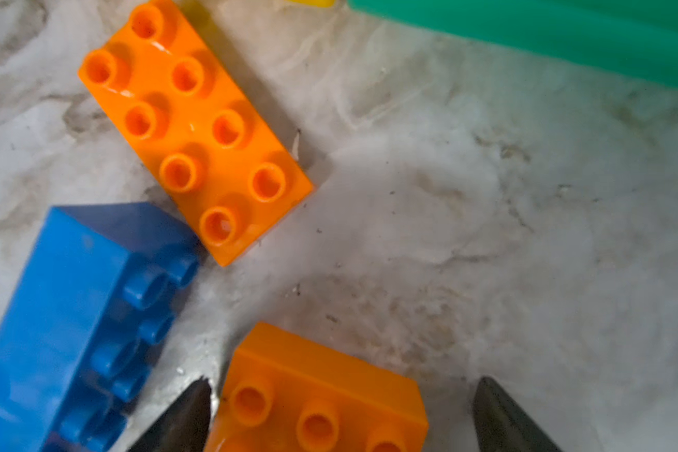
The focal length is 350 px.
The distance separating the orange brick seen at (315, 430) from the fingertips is 0.018 m.
